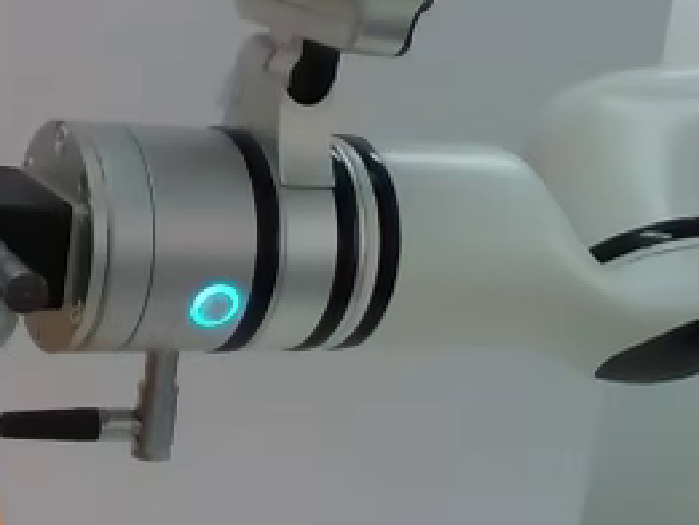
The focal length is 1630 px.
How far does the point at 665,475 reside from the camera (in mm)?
2310

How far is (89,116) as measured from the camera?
843 mm

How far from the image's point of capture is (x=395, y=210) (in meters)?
0.495

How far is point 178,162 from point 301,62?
4.5 cm

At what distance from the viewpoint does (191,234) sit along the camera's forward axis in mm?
460

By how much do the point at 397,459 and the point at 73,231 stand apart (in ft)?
1.304

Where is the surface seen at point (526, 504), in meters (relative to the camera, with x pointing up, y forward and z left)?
(-0.121, 0.810, -0.088)

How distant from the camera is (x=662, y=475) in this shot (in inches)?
90.98

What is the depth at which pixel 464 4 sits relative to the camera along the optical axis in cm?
81.1

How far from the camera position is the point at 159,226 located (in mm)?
455

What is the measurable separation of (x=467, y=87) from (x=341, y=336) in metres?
0.333

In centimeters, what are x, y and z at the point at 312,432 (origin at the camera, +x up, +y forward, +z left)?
(-8.6, 82.5, 1.9)

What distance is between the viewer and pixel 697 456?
2.301 m

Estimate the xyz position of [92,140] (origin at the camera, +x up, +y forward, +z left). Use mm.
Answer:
(34, 459, 72)

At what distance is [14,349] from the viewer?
850mm
